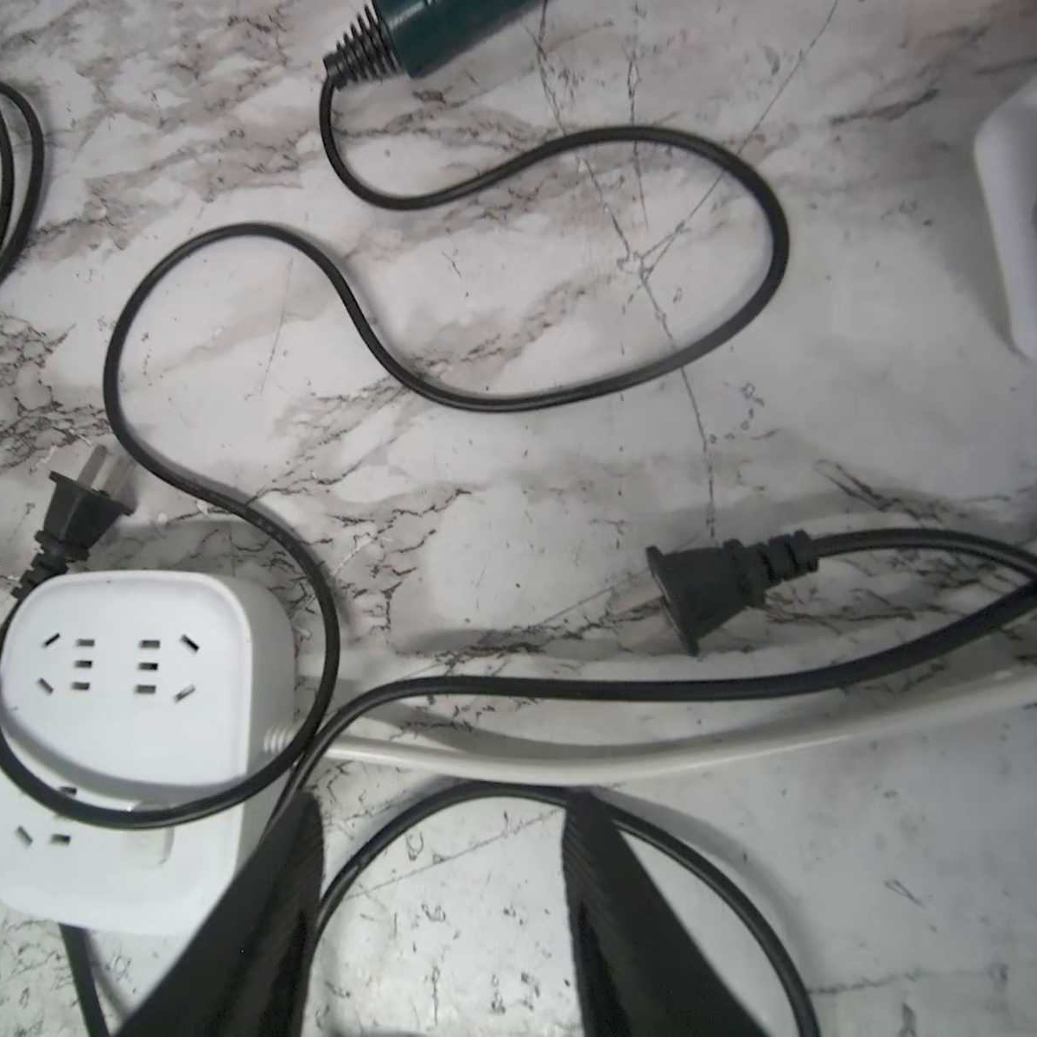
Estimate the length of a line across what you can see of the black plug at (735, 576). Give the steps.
Real size ≈ 4.0 cm
Edges: (664, 604), (812, 548)
Apparent size = √((812 − 664)² + (604 − 548)²) = 158 px
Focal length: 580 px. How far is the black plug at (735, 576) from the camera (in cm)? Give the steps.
Depth = focal length × real size / apparent size = 580 × 4.0 / 158 = 14.7 cm
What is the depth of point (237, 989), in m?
0.064
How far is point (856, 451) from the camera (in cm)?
16.8
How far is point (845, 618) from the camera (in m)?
0.161
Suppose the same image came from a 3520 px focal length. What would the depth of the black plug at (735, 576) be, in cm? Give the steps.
Depth = focal length × real size / apparent size = 3520 × 4.0 / 158 = 89.1 cm
